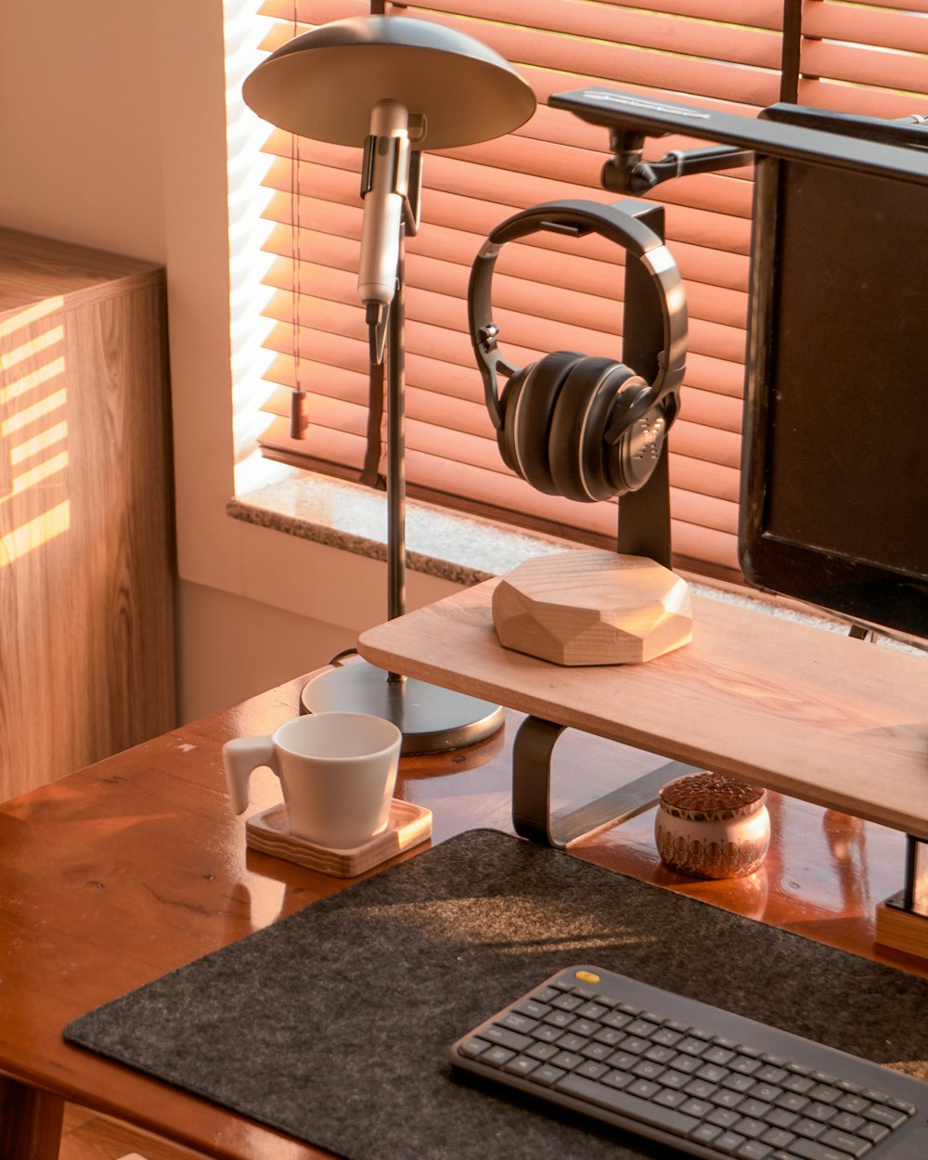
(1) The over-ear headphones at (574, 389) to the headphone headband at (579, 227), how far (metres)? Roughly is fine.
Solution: 0.1
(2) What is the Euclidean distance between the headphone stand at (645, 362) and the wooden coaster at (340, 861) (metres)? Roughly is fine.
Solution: 0.4
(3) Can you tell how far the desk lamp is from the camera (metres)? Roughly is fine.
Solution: 1.6
